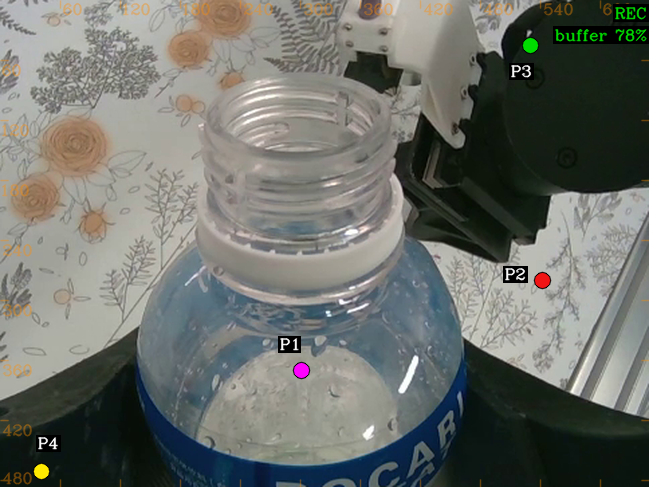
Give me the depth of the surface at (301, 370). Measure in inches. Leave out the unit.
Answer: 3.5
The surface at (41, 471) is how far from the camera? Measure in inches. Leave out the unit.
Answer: 2.5
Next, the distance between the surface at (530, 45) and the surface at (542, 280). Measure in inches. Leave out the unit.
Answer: 11.1
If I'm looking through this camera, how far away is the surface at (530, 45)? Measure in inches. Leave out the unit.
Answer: 6.6
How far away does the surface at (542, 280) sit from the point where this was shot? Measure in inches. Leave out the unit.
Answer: 16.3
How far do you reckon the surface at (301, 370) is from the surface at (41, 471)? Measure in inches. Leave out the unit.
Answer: 1.6
